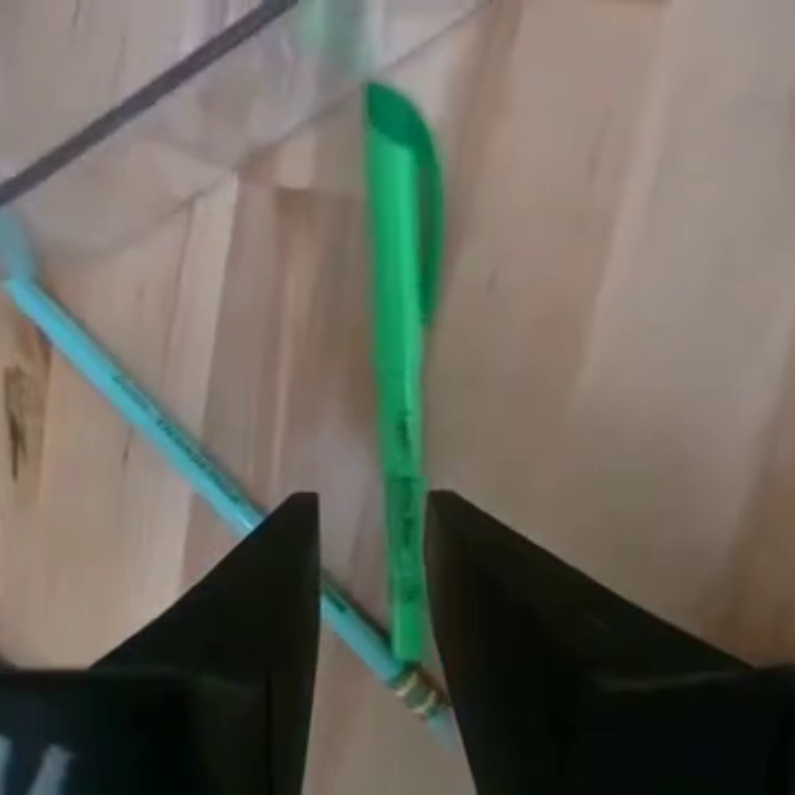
gripper to the green pen located at (398, 332) move?? left right up down fwd back
Round it. Don't use digits.
right one centimetre, up one centimetre, forward seven centimetres
I'm aiming for the pale teal pencil located at (164, 442): left or right from here?
left
How far forward is the pale teal pencil located at (164, 442), measured from the fingertips along where the gripper points? Round it. Don't use digits.
seven centimetres
